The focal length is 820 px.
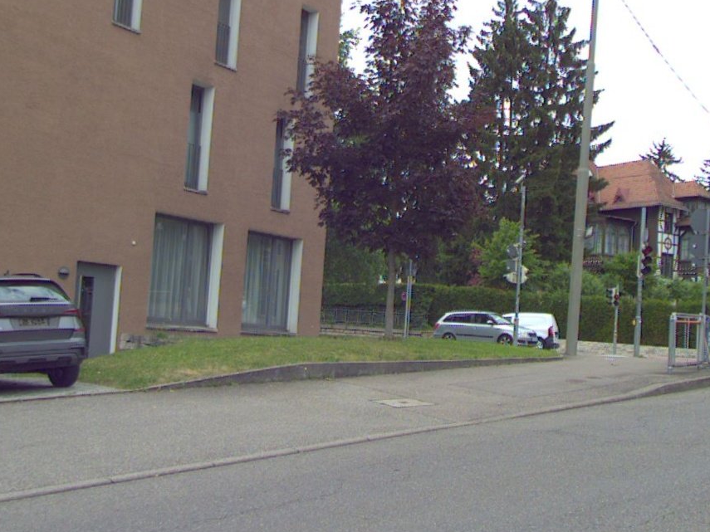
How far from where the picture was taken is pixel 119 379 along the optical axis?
1101 cm

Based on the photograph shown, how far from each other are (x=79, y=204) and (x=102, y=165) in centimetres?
103

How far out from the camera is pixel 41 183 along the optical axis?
16509mm

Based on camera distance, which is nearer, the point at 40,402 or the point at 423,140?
the point at 40,402

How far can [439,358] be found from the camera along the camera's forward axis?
578 inches

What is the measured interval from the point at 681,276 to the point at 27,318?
170 ft

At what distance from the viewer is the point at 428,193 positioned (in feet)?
57.7

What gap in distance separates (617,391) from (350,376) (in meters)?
4.04

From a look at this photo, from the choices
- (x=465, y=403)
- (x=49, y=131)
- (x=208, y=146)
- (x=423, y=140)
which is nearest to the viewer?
(x=465, y=403)

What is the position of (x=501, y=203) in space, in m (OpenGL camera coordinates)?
(9.56, 3.96, -55.17)

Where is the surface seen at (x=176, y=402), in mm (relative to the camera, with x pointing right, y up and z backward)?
(-2133, -1556, -9591)

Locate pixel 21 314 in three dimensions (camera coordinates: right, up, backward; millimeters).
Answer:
(-4231, -596, -10066)

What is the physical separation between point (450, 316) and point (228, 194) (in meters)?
15.0

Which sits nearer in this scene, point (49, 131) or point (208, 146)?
point (49, 131)

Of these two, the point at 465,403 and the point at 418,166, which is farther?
the point at 418,166

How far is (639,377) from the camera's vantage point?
13659mm

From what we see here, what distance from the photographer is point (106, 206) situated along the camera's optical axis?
703 inches

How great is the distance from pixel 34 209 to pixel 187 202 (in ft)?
13.6

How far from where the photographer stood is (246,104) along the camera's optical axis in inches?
840

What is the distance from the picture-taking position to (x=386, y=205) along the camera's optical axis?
1775 centimetres

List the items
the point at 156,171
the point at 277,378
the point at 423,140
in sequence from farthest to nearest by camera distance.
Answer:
the point at 156,171
the point at 423,140
the point at 277,378

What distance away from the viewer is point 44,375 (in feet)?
38.0

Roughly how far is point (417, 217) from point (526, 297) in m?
27.0
